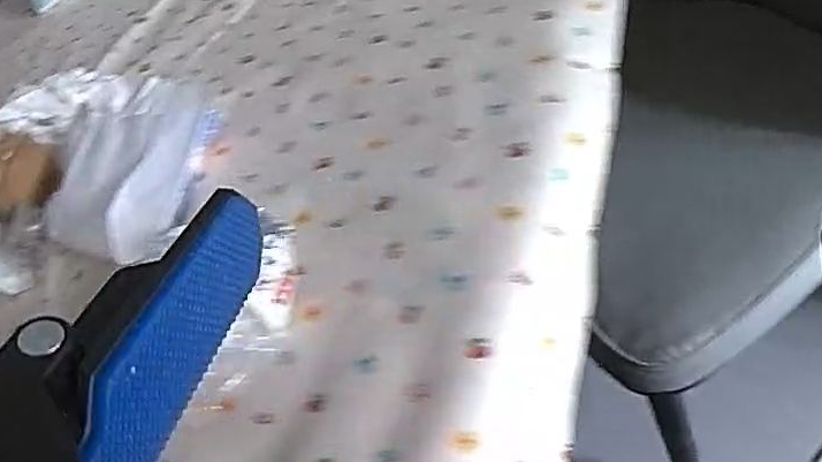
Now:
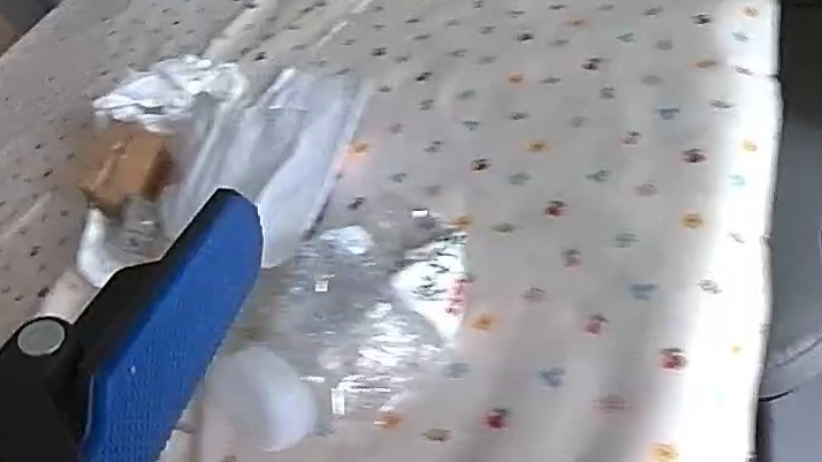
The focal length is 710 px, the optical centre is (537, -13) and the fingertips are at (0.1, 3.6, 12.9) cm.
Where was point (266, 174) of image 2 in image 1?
[122, 177]
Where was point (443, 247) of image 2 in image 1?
[271, 240]
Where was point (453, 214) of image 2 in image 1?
[292, 211]
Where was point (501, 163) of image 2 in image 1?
[341, 161]
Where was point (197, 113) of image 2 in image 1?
[76, 123]
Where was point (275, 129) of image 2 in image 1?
[135, 135]
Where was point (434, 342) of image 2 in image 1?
[263, 331]
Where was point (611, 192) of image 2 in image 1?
[436, 187]
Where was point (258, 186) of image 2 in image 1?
[114, 189]
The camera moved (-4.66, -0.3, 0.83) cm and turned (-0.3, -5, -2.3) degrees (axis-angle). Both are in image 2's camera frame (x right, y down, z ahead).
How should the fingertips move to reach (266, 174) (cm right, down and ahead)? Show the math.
Same point in image 1: (122, 177)
Lens distortion: too large to triangulate
Depth by eye: about 26.4 cm
Right of the camera: about -10.9 cm
Down from the camera: about 7.5 cm
From the fingertips = (right, down, depth) - fingertips = (-10.9, 7.5, 26.4) - (0.1, 3.6, 12.9) = (-11.0, 3.9, 13.5) cm
Is that point where the fingertips would close? no
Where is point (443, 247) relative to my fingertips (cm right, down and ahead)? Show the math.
Same point in image 1: (271, 240)
Lens distortion: too large to triangulate
Depth by eye: about 23.0 cm
Right of the camera: about -3.2 cm
Down from the camera: about 8.9 cm
From the fingertips = (right, down, depth) - fingertips = (-3.2, 8.9, 23.0) - (0.1, 3.6, 12.9) = (-3.3, 5.3, 10.1) cm
Is that point where the fingertips would close? no
